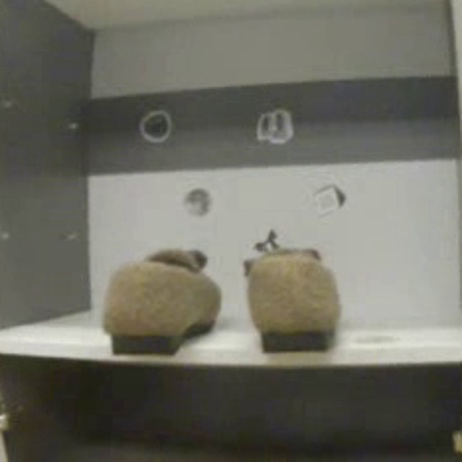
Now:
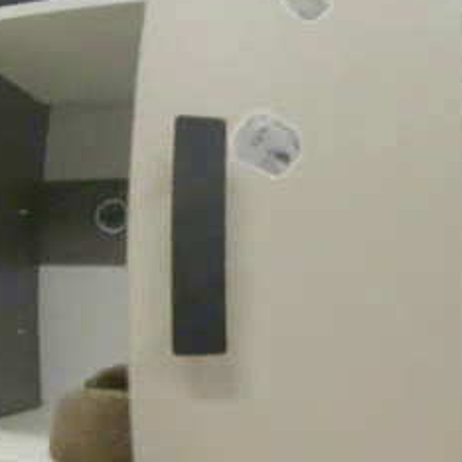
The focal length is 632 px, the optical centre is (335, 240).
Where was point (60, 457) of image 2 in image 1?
[111, 327]
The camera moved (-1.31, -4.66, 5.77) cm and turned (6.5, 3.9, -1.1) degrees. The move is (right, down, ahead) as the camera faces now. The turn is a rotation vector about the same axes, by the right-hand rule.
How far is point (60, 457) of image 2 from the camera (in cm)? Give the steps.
Match in image 1: (111, 327)
Lens distortion: too large to triangulate
Depth: about 40.3 cm
